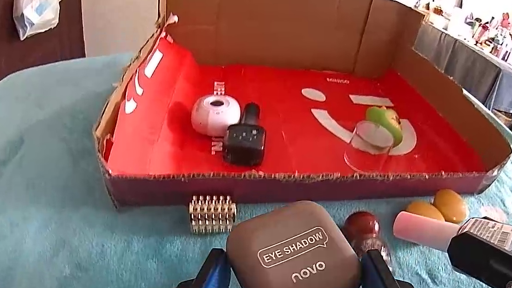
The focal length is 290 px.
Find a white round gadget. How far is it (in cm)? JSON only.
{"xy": [215, 113], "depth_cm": 24.4}
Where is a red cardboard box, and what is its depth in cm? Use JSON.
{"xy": [310, 50], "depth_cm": 38.9}
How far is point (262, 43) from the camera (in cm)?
36.8
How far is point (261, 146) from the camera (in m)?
0.23
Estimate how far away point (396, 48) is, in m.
0.40
